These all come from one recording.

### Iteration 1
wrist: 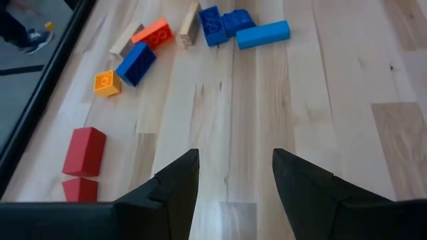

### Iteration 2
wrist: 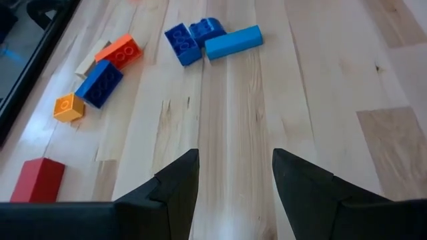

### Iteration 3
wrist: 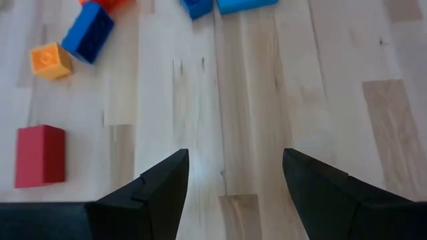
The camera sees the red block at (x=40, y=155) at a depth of 0.214 m.
